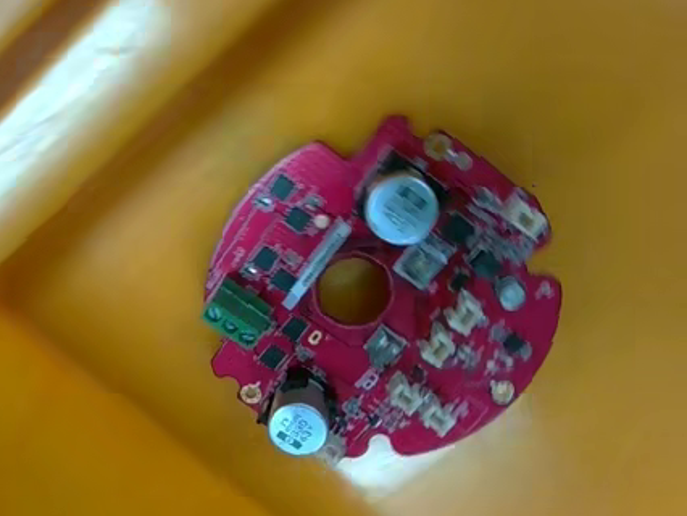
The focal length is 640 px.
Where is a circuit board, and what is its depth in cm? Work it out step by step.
Position in the image: (397, 358)
Opposite edges: (206, 323), (528, 263)
Span in pixels = sqrt((528 - 206)^2 + (323 - 263)^2) = 328 px
Physical span: about 8.2 cm
Depth = focal length * physical span / span in pixels = 640 * 8.2 / 328 = 16.0 cm
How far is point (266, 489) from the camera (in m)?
0.205
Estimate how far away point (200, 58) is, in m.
0.088
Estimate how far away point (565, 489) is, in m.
0.209
